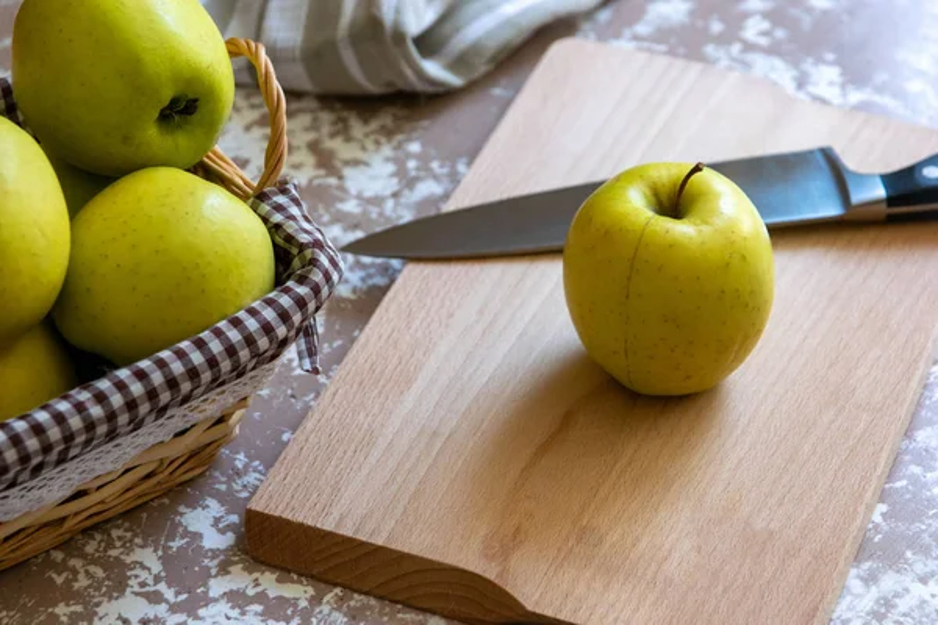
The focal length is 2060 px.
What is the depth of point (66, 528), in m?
0.713
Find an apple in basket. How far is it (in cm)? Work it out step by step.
Pixel: (160, 264)
Endpoints: (55, 319), (255, 214)
Span in pixels = sqrt((255 - 55)^2 + (319 - 214)^2) = 226 px
True span: about 7.4 cm
Depth = focal length * true span / span in pixels = 2060 * 7.4 / 226 = 67.5 cm
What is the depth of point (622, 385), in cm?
76.1
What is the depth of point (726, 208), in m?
0.719
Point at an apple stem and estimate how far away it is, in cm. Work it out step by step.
Pixel: (685, 185)
Endpoints: (674, 216), (698, 163)
Span in pixels = sqrt((698 - 674)^2 + (216 - 163)^2) = 58 px
True span: about 2.0 cm
Depth = focal length * true span / span in pixels = 2060 * 2.0 / 58 = 71.0 cm
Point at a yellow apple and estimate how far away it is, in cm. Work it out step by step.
Pixel: (668, 277)
Endpoints: (663, 163), (674, 394)
Span in pixels = sqrt((674 - 663)^2 + (394 - 163)^2) = 231 px
True span: about 8.1 cm
Depth = focal length * true span / span in pixels = 2060 * 8.1 / 231 = 72.2 cm
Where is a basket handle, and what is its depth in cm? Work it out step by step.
Pixel: (275, 119)
Endpoints: (244, 199), (263, 46)
Span in pixels = sqrt((263 - 244)^2 + (199 - 46)^2) = 154 px
True span: about 5.6 cm
Depth = focal length * true span / span in pixels = 2060 * 5.6 / 154 = 74.9 cm
